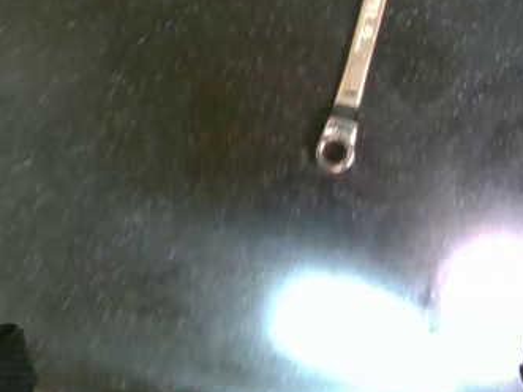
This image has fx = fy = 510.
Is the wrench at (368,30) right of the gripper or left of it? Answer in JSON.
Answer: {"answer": "right"}
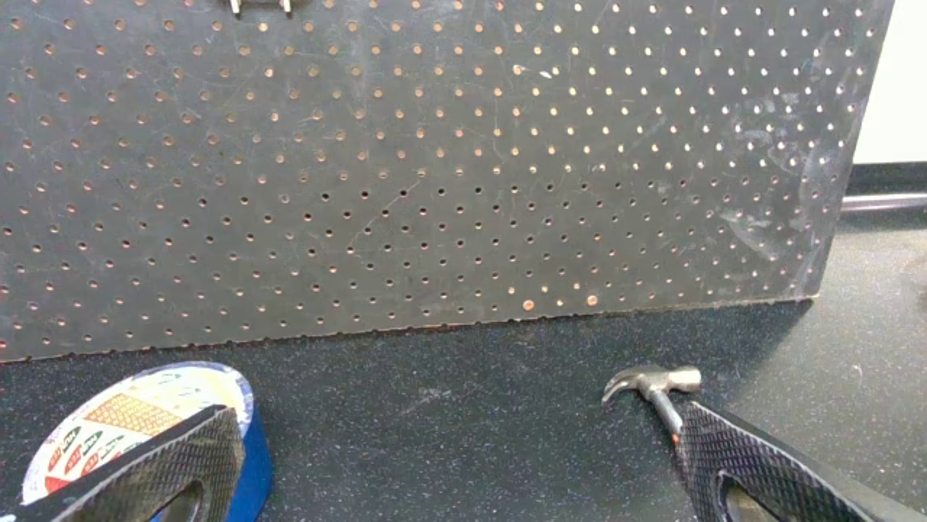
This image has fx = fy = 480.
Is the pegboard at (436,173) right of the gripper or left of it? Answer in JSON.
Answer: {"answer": "left"}
